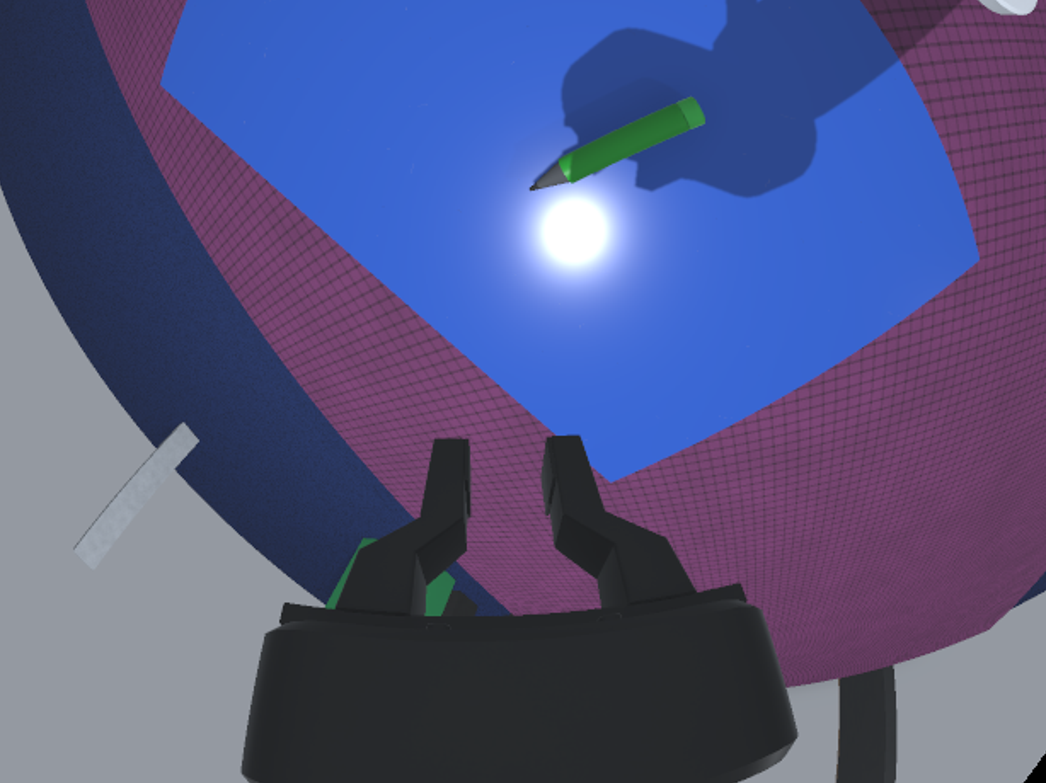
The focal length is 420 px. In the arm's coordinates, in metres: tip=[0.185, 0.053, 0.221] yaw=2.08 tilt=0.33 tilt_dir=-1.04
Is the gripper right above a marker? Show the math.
Marker: pixel (624, 143)
Spot straight below the gripper: (576, 256)
Error right in the image ≈ 0.021 m
Error up in the image ≈ 0.078 m
Image right, in the arm's axes = (cos(yaw), sin(yaw)) = (cos(2.08), sin(2.08)) = (-0.487, 0.873)
Image up, in the arm's axes = (-sin(yaw), cos(yaw)) = (-0.873, -0.487)
Move = error right × image right + error up × image up = 0.021 × (-0.487, 0.873) + 0.078 × (-0.873, -0.487) = (-0.078, -0.020) m
Goal = tip + move = (0.185, 0.053) + (-0.078, -0.020) = (0.107, 0.033) m
Length of the move = √((-0.078)² + (-0.020)²) = 0.081 m
Lined up (within 0.02 m)? 0.081 ≥ 0.02, so no
